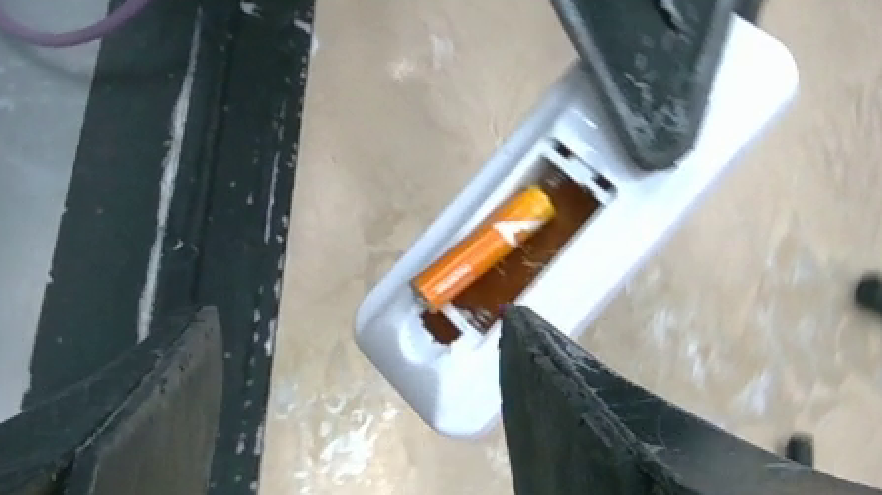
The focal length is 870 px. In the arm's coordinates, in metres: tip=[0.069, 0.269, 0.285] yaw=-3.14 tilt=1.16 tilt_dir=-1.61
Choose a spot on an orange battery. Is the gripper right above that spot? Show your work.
Orange battery: at (521, 215)
Where the gripper would land: (311, 426)
Gap right in the image ≈ 0.046 m
Gap up in the image ≈ 0.039 m
Image right, in the arm's axes = (cos(yaw), sin(yaw)) = (cos(-3.14), sin(-3.14)) = (-1.000, -0.002)
Image up, in the arm's axes = (-sin(yaw), cos(yaw)) = (0.002, -1.000)
Move = gap right × image right + gap up × image up = 0.046 × (-1.000, -0.002) + 0.039 × (0.002, -1.000) = (-0.046, -0.039) m
Target = tip + move = (0.069, 0.269) + (-0.046, -0.039) = (0.023, 0.230) m
Length of the move = √((-0.046)² + (-0.039)²) = 0.060 m
Lined up (within 0.02 m)? 0.060 ≥ 0.02, so no
